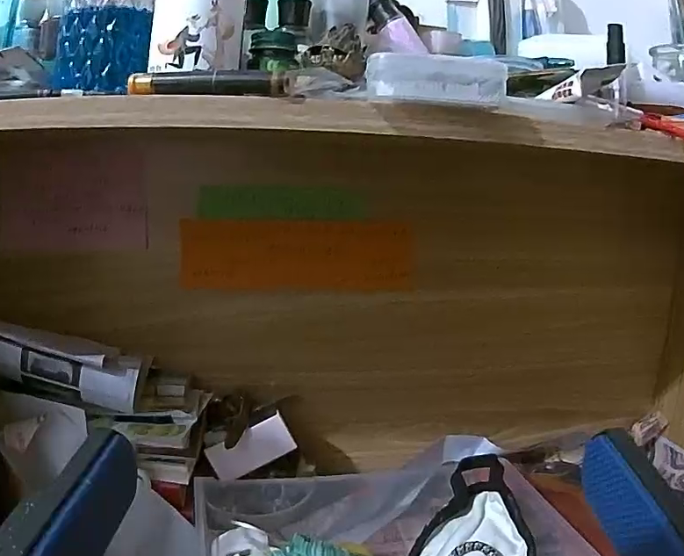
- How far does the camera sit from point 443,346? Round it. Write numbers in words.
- fifty-one centimetres
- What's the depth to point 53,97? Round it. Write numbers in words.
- twenty-two centimetres
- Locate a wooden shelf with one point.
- 273,118
